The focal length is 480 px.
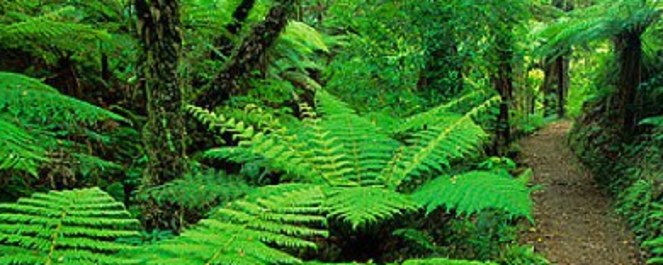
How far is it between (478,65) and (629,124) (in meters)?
2.77

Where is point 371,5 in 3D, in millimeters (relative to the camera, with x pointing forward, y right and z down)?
(5166, 449, -1374)

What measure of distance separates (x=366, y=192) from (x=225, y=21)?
73.1 inches

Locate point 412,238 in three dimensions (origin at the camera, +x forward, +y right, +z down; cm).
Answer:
(301, 52, 66)

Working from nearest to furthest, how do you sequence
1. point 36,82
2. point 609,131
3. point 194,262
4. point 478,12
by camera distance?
point 194,262 → point 36,82 → point 478,12 → point 609,131

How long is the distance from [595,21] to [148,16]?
5408 mm

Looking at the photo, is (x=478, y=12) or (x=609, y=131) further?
(x=609, y=131)

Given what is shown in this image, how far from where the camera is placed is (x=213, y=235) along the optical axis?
1.50 metres

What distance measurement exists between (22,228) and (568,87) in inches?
664

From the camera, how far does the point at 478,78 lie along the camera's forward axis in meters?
5.78

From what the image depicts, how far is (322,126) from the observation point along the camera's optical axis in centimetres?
326

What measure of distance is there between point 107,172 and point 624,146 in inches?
240

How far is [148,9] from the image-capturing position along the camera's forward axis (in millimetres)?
2381

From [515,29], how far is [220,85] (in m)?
3.91

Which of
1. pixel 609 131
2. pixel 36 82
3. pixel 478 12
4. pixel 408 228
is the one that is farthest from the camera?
pixel 609 131

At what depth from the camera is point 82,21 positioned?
359cm

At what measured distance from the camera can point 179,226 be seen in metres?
2.49

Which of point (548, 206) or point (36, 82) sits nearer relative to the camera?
point (36, 82)

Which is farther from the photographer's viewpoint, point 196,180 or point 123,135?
point 123,135

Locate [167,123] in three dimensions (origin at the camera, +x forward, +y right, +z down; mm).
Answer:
(2459, -770, -49)

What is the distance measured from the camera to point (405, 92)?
16.4 feet

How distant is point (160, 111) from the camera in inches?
96.2

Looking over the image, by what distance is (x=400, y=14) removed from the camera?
4.95 m
